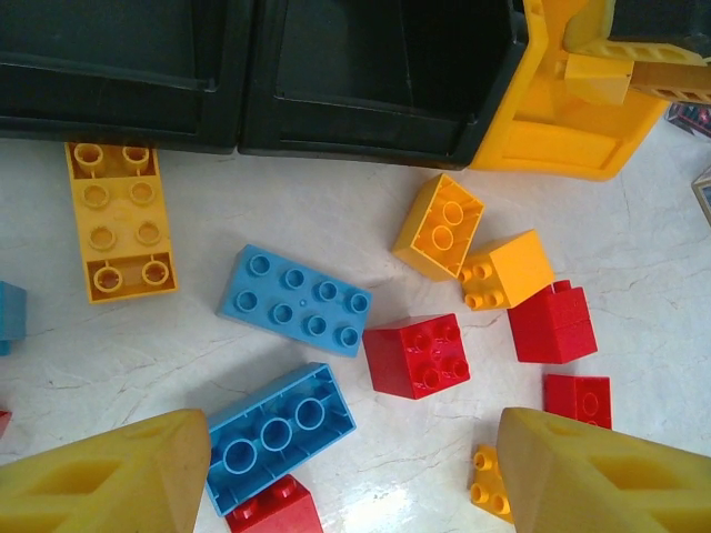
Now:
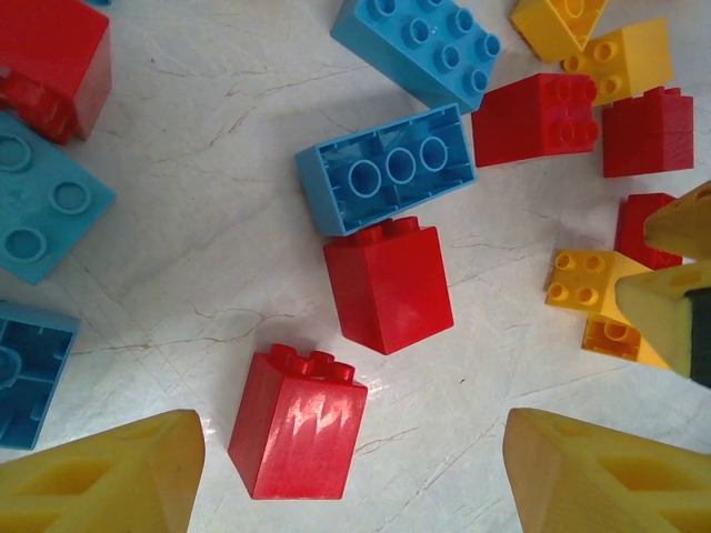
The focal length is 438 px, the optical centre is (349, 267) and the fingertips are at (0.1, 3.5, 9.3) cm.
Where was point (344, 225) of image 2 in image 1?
[219, 508]
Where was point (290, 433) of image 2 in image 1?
out of view
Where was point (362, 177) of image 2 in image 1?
[241, 450]
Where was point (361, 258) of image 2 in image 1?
out of view
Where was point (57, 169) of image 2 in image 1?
out of view
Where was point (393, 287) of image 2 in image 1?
out of view
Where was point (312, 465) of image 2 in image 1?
out of view
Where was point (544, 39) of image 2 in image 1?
[424, 268]
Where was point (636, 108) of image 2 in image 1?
[532, 305]
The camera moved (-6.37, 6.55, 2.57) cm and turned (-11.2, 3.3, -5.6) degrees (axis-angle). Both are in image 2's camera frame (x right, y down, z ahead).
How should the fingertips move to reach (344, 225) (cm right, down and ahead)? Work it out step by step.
Match in image 1: (219, 508)
Lens distortion: small
Corrected for the turn = (219, 508) rotated by (11.2, -3.3, 5.6) degrees = (185, 396)
Parallax in y = 396 - 225 = 171 px
Pixels from centre = 396 - 267 = 129 px
Depth = (focal length × move down - pixels from centre × move ahead) / parallax = (438 × 6.55 - 129 × 2.57) / 171 = (2868.9 - 331.53) / 171 = 2537.37 / 171 = 14.8 cm
Right of the camera = (x - centre x) × depth / focal length = (344 - 349) × 14.8 / 438 = -0.2 cm
Down from the camera = (y - centre y) × depth / focal length = (225 - 267) × 14.8 / 438 = -1.4 cm
Offset = (right, down, depth) - fingertips = (-0.2, -1.4, 14.8) - (0.1, 3.5, 9.3) = (-0.3, -4.9, 5.5) cm
Between the fingers? no
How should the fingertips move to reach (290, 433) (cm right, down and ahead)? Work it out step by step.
Match in image 1: out of view, so can't triangulate
Estimated depth ≈ 13.4 cm
Right of the camera = (x - centre x) × depth / focal length = (290 - 349) × 13.4 / 438 = -1.8 cm
Down from the camera = (y - centre y) × depth / focal length = (433 - 267) × 13.4 / 438 = 5.1 cm
Offset = (right, down, depth) - fingertips = (-1.8, 5.1, 13.4) - (0.1, 3.5, 9.3) = (-1.9, 1.6, 4.1) cm
Between the fingers? no
